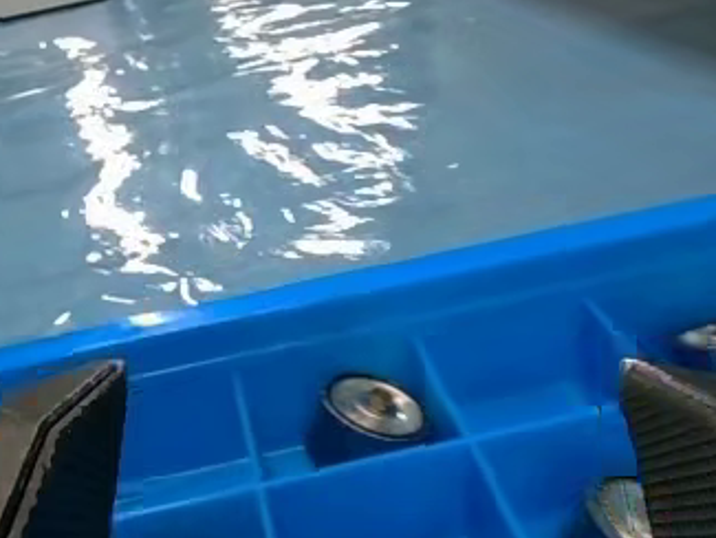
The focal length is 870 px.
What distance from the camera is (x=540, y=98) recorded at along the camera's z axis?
0.525 metres

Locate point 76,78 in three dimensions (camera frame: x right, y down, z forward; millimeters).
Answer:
(-216, -145, 656)

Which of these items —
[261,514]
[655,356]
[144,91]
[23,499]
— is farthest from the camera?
[144,91]

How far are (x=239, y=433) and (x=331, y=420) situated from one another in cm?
3.0

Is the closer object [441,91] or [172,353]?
[172,353]

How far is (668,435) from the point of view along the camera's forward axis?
0.097 metres

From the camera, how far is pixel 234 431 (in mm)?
253

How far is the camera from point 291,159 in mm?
488

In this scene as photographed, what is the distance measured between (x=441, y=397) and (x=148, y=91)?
0.436 metres

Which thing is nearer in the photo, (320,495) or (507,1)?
(320,495)

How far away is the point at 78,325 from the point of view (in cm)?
36.6

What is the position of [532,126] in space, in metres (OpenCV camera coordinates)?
(0.094, -0.077, 0.492)

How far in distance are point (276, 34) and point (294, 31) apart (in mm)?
14

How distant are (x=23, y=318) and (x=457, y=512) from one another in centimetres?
23.3

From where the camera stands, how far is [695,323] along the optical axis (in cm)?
26.8

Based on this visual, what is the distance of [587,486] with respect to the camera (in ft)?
0.745

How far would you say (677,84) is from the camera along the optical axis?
519mm

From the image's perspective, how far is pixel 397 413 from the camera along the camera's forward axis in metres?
0.242

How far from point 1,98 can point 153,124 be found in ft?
0.549

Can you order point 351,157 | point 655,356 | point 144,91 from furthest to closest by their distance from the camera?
point 144,91
point 351,157
point 655,356

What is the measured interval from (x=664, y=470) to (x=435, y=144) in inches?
15.62

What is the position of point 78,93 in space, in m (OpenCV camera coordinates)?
(-0.204, -0.127, 0.624)

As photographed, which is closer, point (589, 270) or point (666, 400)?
point (666, 400)
